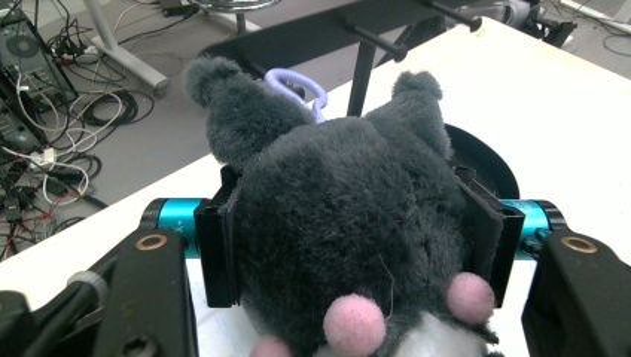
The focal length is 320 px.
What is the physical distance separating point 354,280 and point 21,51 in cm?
156.0

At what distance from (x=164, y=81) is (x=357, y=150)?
1547mm

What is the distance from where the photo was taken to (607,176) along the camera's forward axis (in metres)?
0.389

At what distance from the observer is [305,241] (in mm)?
74

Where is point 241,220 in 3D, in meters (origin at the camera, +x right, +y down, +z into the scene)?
(-0.018, 0.011, 0.080)

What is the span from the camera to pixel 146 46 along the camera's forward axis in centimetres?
167.3

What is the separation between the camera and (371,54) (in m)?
0.213

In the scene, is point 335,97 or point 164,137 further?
point 164,137

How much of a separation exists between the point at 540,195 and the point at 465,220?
353 millimetres

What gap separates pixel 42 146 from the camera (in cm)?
111.8

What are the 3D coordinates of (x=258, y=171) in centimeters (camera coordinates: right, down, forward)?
(-1.4, -0.1, 7.9)

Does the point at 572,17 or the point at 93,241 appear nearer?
the point at 93,241

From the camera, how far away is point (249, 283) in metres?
0.080

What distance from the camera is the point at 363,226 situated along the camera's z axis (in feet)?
0.240

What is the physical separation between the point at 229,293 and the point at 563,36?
6.785 feet

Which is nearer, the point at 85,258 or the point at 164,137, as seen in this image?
the point at 85,258

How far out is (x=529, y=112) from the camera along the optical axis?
1.523 ft

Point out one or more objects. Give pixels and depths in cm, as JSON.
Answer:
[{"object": "grey plush toy", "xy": [350, 223], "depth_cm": 7.3}]
